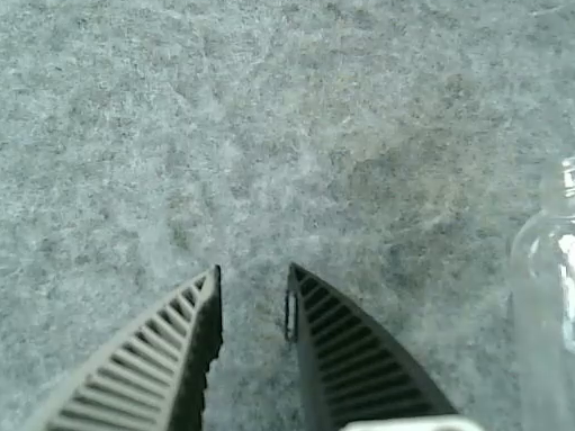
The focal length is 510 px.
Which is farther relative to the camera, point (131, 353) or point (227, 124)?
point (227, 124)

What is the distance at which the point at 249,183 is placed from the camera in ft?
0.547

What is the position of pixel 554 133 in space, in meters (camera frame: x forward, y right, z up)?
(0.178, 0.092, 0.028)

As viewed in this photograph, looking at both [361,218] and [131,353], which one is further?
[361,218]

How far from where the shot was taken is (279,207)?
6.50 inches

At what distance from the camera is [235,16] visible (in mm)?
187

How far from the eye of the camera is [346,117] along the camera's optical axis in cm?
17.6

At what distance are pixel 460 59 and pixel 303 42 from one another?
0.187 ft

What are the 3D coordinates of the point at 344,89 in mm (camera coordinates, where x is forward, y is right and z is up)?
(179, 20, 44)

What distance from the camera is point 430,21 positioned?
18.9 cm

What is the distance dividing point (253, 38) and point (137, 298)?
0.327 ft

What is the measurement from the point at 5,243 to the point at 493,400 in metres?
0.156

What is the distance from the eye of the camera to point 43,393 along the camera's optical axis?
144 mm

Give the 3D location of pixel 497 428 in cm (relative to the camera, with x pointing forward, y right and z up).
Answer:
(14.9, 6.1, -6.2)

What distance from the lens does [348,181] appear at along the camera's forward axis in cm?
16.9

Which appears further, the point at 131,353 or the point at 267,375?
the point at 267,375

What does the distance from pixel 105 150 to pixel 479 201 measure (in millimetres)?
125

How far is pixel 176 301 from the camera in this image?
0.125 metres

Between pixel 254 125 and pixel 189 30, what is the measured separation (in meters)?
0.045

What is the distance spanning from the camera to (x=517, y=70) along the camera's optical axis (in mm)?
185

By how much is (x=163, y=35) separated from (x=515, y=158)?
0.428 feet
